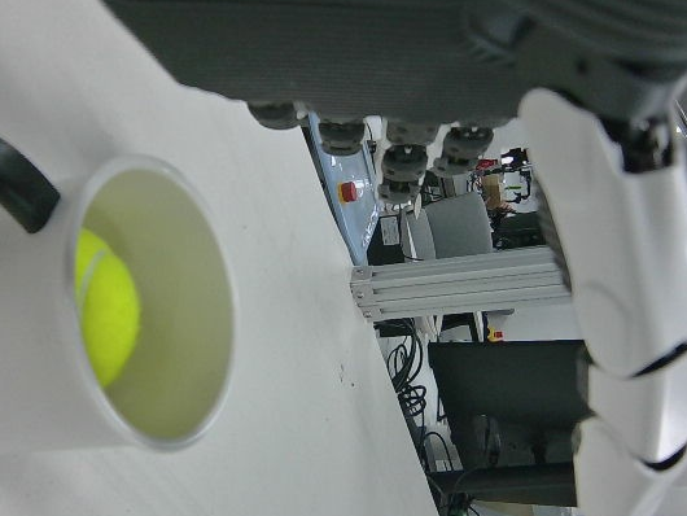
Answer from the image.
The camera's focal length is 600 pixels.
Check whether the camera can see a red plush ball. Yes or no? no
Give me the range from the camera to the ball. I need it in mm. Number only. Answer "None" if you can't see it. 222
What depth does the camera see pixel <138, 463> at in mm? Number only. 306
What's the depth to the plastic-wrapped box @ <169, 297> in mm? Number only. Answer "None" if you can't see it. None
Which is nearer to us in this shot, pixel <284, 279> or pixel <123, 383>? pixel <123, 383>
Determine whether the cup @ <180, 331> or pixel <637, 314> is closer to the camera. Answer "None" if you can't see it. pixel <637, 314>
